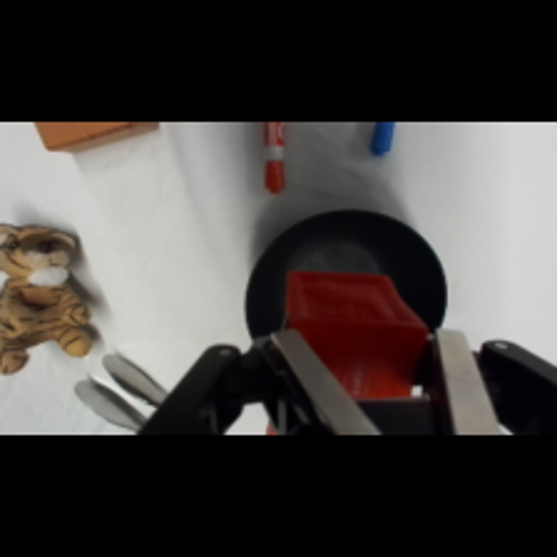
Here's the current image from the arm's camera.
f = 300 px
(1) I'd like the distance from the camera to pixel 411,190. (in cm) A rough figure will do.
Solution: 29 centimetres
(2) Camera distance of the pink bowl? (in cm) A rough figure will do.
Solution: no pink bowl visible
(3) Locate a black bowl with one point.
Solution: 411,254
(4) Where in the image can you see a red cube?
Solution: 351,326
